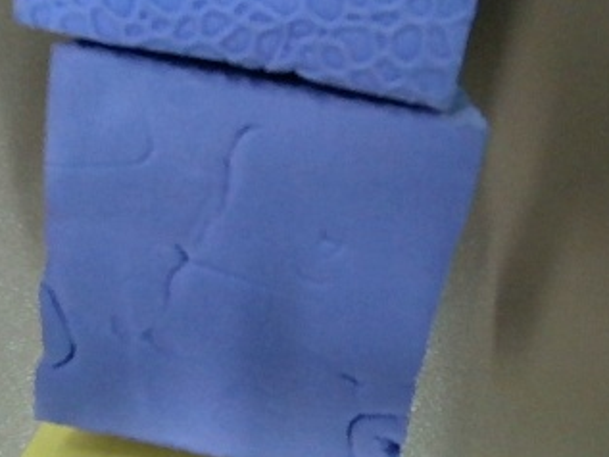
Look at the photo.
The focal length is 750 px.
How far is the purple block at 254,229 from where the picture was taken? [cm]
10.6 centimeters.
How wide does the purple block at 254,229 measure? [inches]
2.3 inches.
